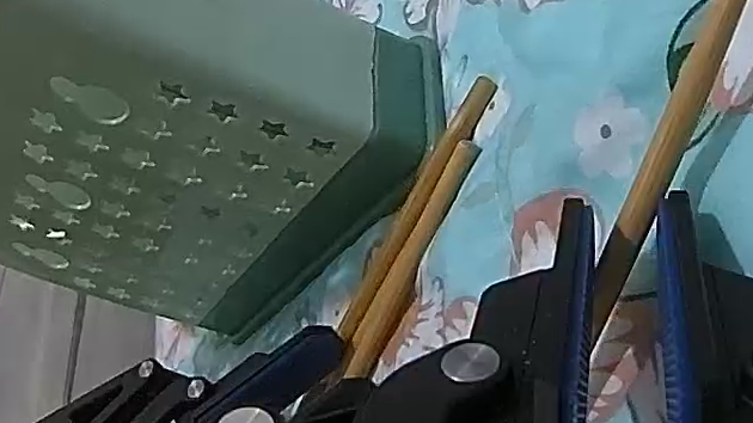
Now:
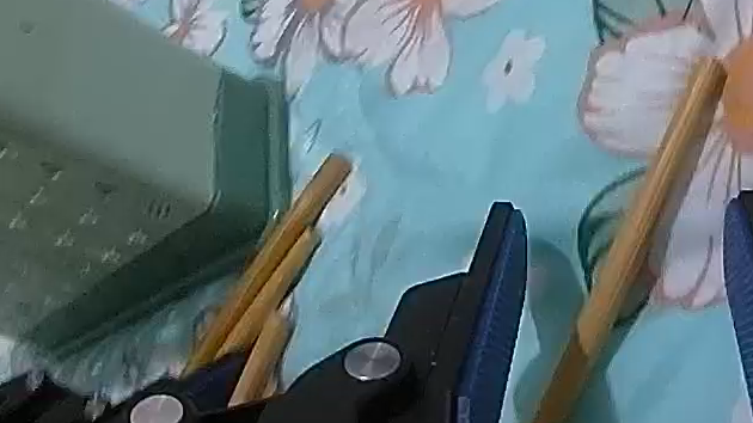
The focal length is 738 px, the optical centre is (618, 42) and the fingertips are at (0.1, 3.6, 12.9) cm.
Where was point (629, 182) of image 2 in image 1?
[705, 7]
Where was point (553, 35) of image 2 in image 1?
out of view
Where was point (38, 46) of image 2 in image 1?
[209, 8]
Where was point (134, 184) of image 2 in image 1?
[300, 121]
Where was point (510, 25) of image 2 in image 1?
out of view
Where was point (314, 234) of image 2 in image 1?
[467, 152]
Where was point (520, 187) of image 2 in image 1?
[628, 47]
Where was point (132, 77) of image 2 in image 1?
[295, 30]
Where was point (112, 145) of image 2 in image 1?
[280, 85]
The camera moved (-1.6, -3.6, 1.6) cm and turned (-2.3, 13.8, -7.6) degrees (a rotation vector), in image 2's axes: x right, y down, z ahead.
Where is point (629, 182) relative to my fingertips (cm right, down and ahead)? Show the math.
Same point in image 1: (705, 7)
Lens distortion: small
Corrected for the turn = (705, 7) rotated by (2.3, -13.8, 7.6) degrees = (533, -23)
Shift in y = -23 - 182 = -205 px
Pixels from centre = -23 - 42 = -65 px
Depth = (focal length * move down - pixels from centre * move ahead) / shift = (738 * (-3.6) - (-65) * 1.6) / (-205) = (-2656.8 - (-104)) / (-205) = -2552.8 / (-205) = 12.5 cm
Right of the camera = (x - centre x) * depth / focal length = (629 - 618) * 12.5 / 738 = 0.2 cm
Down from the camera = (y - centre y) * depth / focal length = (182 - 42) * 12.5 / 738 = 2.4 cm
Offset = (right, down, depth) - fingertips = (0.2, 2.4, 12.5) - (0.1, 3.6, 12.9) = (0.1, -1.2, -0.4) cm
Between the fingers? maybe
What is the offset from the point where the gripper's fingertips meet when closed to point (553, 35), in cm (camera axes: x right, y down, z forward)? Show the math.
Same point in image 1: out of view, so can't triangulate
Depth by eye: about 15.6 cm
Right of the camera = (x - centre x) * depth / focal length = (553 - 618) * 15.6 / 738 = -1.4 cm
Down from the camera = (y - centre y) * depth / focal length = (35 - 42) * 15.6 / 738 = -0.1 cm
Offset = (right, down, depth) - fingertips = (-1.4, -0.1, 15.6) - (0.1, 3.6, 12.9) = (-1.5, -3.7, 2.7) cm
Between the fingers? no
